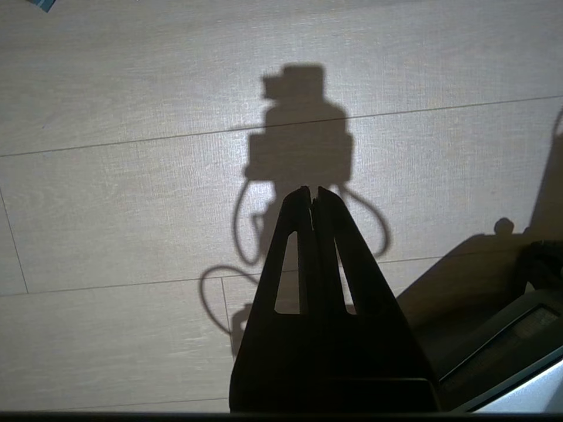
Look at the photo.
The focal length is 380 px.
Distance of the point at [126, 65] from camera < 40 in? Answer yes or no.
yes

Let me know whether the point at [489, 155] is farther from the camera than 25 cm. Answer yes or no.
yes

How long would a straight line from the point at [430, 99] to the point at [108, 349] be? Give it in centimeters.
approximately 57.1 cm

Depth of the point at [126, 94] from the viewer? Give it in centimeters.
approximately 48.2 cm

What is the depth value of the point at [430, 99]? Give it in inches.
approximately 18.8 in

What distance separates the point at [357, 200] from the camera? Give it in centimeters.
approximately 50.7 cm

